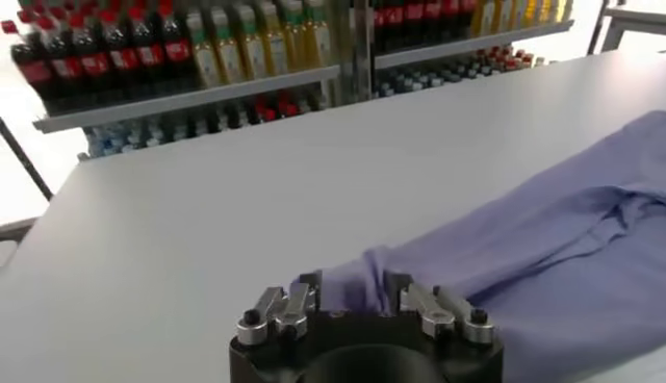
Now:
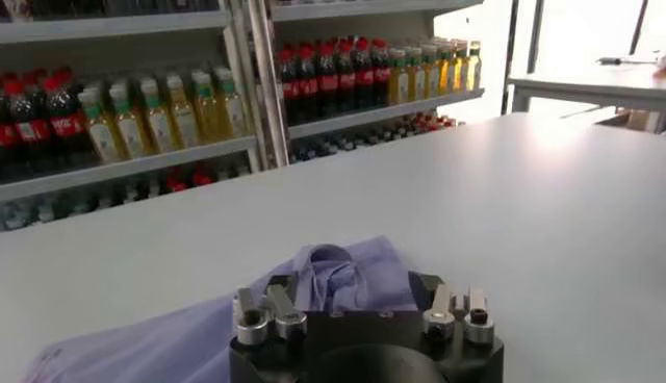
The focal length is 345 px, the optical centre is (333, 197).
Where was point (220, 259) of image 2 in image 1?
[378, 169]
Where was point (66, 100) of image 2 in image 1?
[177, 25]
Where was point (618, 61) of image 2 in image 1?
out of view
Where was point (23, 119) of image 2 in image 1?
[143, 43]
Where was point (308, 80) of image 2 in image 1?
[394, 8]
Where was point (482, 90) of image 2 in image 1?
[571, 22]
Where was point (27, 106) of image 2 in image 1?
[146, 31]
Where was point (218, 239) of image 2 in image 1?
[367, 154]
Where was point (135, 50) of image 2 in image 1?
out of view
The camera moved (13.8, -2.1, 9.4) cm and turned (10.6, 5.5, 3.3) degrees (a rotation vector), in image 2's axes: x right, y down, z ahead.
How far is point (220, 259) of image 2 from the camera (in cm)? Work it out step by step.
Match in image 1: (378, 169)
Lens distortion: small
Corrected for the turn = (378, 169) rotated by (-10.6, -5.5, -3.3) degrees = (345, 231)
Shift in x = 345 - 220 = 125 px
Pixels from centre = 345 - 333 = 12 px
Depth = (focal length * move right - pixels from centre * move ahead) / shift = (345 * 13.8 - 12 * 9.4) / 125 = (4761 - 112.8) / 125 = 4648.2 / 125 = 37.2 cm
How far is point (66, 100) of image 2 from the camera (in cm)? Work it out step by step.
Match in image 1: (177, 25)
Lens distortion: small
Corrected for the turn = (177, 25) rotated by (-10.6, -5.5, -3.3) degrees = (140, 102)
Shift in x = 140 - 66 = 74 px
Pixels from centre = 140 - 333 = -193 px
Depth = (focal length * move right - pixels from centre * move ahead) / shift = (345 * 13.8 - (-193) * 9.4) / 74 = (4761 - (-1814.2)) / 74 = 6575.2 / 74 = 88.9 cm
